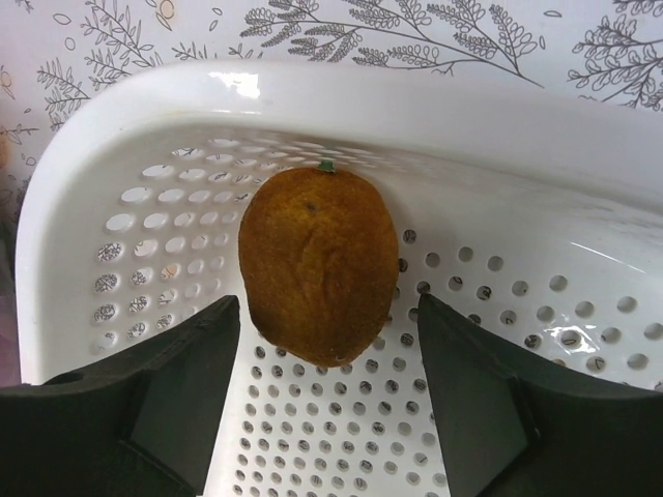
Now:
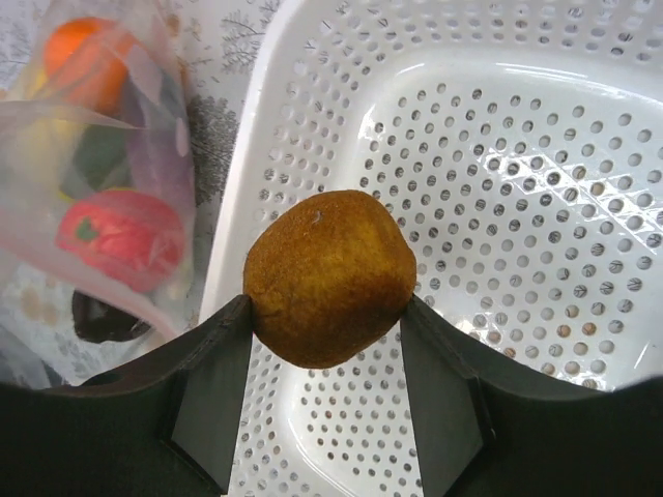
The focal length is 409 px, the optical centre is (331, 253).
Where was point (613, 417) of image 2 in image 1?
on the gripper
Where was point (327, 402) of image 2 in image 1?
out of view
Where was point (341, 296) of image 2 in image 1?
moved
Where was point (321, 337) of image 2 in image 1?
moved
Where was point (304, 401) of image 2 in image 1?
out of view
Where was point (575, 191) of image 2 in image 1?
hidden
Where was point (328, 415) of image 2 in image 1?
out of view
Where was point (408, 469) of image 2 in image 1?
out of view
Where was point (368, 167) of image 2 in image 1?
hidden
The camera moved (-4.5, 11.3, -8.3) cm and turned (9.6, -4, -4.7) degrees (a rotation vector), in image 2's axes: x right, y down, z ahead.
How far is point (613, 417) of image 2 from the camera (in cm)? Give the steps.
Match in image 1: it moves with the camera, so can't triangulate
Depth by eye ≈ 4.0 cm
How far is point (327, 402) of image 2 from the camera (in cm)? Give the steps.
Match in image 1: out of view, so can't triangulate
Depth by eye ≈ 29.4 cm
